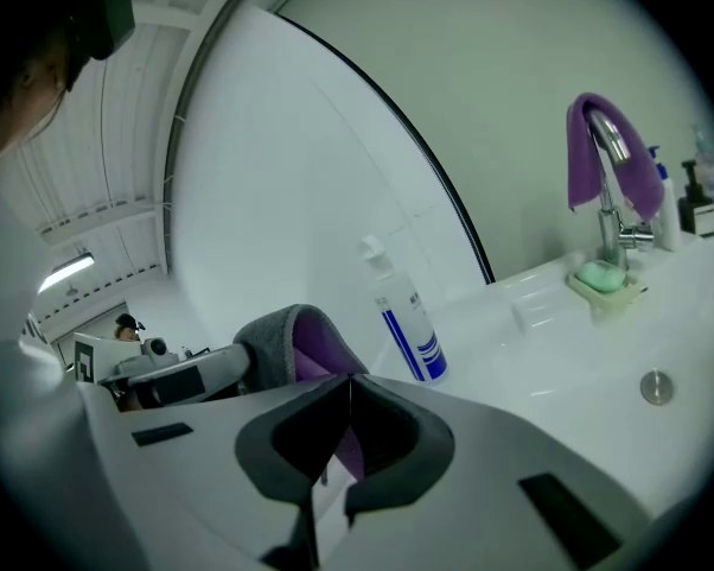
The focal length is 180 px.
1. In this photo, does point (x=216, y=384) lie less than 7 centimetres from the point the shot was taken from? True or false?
False.
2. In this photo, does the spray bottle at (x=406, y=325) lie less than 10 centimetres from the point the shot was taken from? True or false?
False.
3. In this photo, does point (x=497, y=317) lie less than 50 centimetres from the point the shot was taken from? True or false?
True.
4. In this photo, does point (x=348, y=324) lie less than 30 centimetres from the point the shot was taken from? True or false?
False.
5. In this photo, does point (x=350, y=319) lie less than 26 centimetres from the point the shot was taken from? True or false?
False.
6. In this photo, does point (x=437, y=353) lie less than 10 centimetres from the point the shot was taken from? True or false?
False.
